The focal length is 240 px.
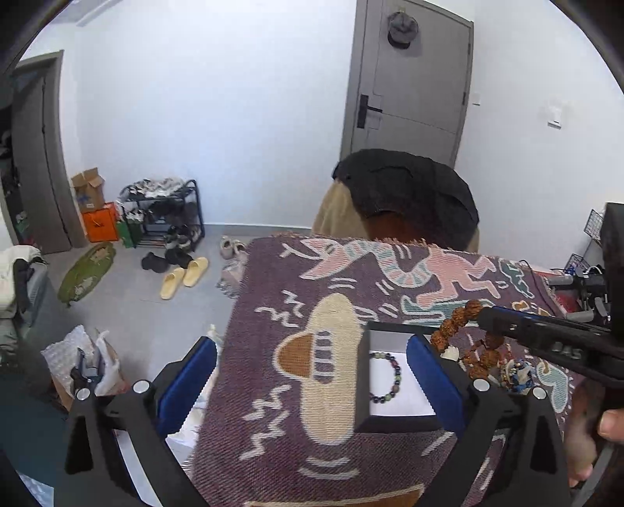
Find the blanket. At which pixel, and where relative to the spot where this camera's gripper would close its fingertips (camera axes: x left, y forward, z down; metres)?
(296,429), offset (0.016, 0.079, 0.135)

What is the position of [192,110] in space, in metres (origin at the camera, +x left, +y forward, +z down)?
(0.818, 1.227, -1.069)

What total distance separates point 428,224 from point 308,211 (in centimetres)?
123.0

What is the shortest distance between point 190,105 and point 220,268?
117.3 cm

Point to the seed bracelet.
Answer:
(467, 335)

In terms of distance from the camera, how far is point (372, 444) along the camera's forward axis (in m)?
0.198

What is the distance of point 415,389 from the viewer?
9.38 inches

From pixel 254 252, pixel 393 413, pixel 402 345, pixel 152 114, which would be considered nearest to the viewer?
pixel 393 413

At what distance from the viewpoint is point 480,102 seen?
1.023m

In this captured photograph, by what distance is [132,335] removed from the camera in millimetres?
1022

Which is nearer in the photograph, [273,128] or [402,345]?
[402,345]

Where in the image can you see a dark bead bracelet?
[385,376]

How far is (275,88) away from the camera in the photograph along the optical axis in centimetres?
119.5

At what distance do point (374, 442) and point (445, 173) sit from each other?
742 millimetres

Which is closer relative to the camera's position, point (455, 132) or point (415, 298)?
point (415, 298)

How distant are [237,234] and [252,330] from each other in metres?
1.639

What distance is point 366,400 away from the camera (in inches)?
7.60

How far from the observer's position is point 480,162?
46.16 inches

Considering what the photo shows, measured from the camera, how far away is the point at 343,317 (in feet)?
1.117

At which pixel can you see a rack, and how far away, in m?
(163,210), 1.481 m

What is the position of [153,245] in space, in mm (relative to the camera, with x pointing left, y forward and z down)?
(1291, 1642, -177)
